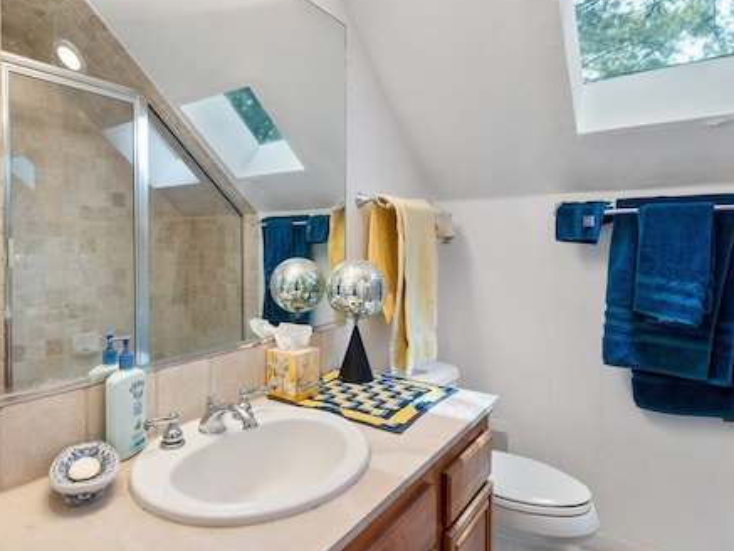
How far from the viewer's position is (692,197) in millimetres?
1762

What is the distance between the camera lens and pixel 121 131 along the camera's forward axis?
97 centimetres

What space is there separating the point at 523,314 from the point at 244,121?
1475 mm

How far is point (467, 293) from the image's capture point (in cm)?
223

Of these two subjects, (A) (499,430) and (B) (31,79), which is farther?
(A) (499,430)

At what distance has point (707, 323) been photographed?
5.69 feet

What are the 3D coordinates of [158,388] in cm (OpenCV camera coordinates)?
(-48, 26, 99)

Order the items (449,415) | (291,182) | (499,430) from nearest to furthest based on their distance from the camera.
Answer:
(449,415) → (291,182) → (499,430)

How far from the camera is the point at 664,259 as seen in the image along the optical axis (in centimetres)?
174

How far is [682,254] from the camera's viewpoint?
1.72 metres

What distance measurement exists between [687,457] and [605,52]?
154 cm

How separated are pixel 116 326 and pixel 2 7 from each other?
0.65 metres

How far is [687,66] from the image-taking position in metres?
1.66

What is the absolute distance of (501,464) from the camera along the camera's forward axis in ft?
5.99

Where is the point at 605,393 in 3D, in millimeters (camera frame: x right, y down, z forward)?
(950, 473, 1985)

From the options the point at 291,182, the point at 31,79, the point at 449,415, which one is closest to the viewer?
the point at 31,79

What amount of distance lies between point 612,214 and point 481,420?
3.49ft

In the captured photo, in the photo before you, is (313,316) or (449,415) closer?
(449,415)

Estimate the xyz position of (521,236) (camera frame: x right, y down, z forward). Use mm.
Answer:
(669, -183, 2087)

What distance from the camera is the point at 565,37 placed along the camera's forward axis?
1.53 m

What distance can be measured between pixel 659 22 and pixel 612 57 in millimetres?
160

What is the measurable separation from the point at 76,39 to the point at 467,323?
189cm

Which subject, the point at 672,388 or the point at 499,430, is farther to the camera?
the point at 499,430
